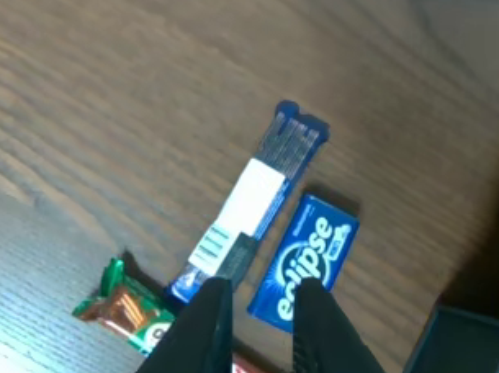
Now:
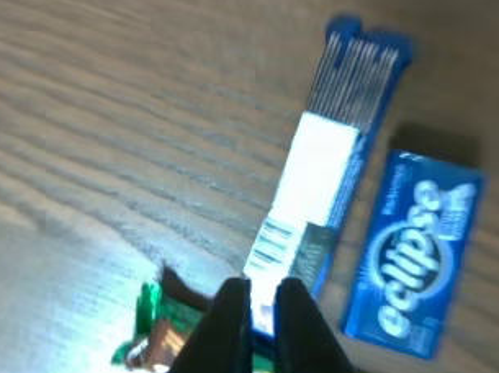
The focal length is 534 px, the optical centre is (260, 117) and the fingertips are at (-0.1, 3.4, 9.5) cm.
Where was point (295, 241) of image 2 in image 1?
[230, 243]
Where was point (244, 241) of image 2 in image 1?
[189, 241]
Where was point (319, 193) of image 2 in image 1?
[252, 214]
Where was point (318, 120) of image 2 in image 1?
[260, 164]
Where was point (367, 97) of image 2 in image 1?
[295, 157]
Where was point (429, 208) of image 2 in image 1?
[322, 236]
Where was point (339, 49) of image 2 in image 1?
[282, 123]
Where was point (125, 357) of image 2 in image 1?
[83, 312]
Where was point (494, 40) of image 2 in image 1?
[379, 139]
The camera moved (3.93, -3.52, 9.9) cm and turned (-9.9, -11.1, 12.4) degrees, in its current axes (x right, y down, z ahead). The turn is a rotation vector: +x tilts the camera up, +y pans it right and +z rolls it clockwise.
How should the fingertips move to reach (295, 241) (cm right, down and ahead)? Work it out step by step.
Same point in image 1: (230, 243)
Lens distortion: small
With the camera's turn undone = (230, 243) rotated by (9.9, 11.1, -12.4) degrees = (350, 142)
Disparity in y = 142 - 241 = -99 px
Pixels from centre = 142 - 117 = 25 px
Depth = (focal length * move down - pixels from centre * move ahead) / disparity = (534 * (-3.52) - 25 * 9.9) / (-99) = (-1879.68 - 247.5) / (-99) = -2127.18 / (-99) = 21.5 cm
Right of the camera = (x - centre x) * depth / focal length = (295 - 260) * 21.5 / 534 = 1.4 cm
Down from the camera = (y - centre y) * depth / focal length = (241 - 117) * 21.5 / 534 = 5.0 cm
Offset = (right, down, depth) - fingertips = (1.4, 5.0, 21.5) - (-0.1, 3.4, 9.5) = (1.5, 1.6, 12.0) cm
Would the fingertips close on that exact spot? no
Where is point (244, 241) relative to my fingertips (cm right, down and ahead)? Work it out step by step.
Same point in image 1: (189, 241)
Lens distortion: small
With the camera's turn undone = (189, 241) rotated by (9.9, 11.1, -12.4) degrees = (310, 148)
Disparity in y = 148 - 241 = -93 px
Pixels from centre = 148 - 117 = 31 px
Depth = (focal length * move down - pixels from centre * move ahead) / disparity = (534 * (-3.52) - 31 * 9.9) / (-93) = (-1879.68 - 306.9) / (-93) = -2186.58 / (-93) = 23.5 cm
Right of the camera = (x - centre x) * depth / focal length = (244 - 260) * 23.5 / 534 = -0.7 cm
Down from the camera = (y - centre y) * depth / focal length = (241 - 117) * 23.5 / 534 = 5.5 cm
Offset = (right, down, depth) - fingertips = (-0.7, 5.5, 23.5) - (-0.1, 3.4, 9.5) = (-0.6, 2.1, 14.0) cm
Would the fingertips close on that exact spot? no
